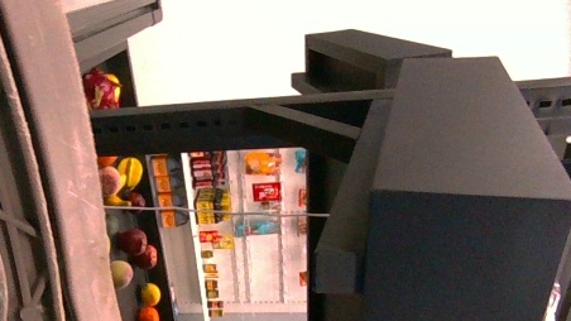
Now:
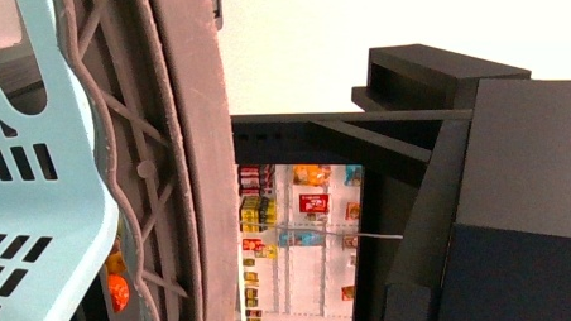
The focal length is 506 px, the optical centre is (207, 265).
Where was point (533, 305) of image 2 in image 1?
[449, 261]
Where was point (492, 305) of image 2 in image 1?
[412, 265]
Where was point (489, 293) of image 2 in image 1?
[409, 254]
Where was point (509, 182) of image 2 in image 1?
[424, 150]
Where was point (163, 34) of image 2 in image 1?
moved
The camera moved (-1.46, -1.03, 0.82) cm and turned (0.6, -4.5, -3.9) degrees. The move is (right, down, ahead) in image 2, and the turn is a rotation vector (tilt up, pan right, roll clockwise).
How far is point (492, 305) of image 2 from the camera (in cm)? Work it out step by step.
Match in image 1: (412, 265)
Lens distortion: small
Without the rotation = (412, 265) rotated by (-0.6, 4.5, 3.9) degrees = (459, 286)
Disparity in x = 459 − 492 = -33 px
Pixels from centre = 459 − 207 = 252 px
Depth = (focal length × move right − pixels from centre × move ahead) / disparity = (506 × (-1.46) − 252 × 0.82) / (-33) = (-738.76 − 206.64) / (-33) = -945.4 / (-33) = 28.6 cm
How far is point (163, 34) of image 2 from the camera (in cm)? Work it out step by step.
Match in image 1: it moved, so can't triangulate
Depth ≈ 7.8 cm
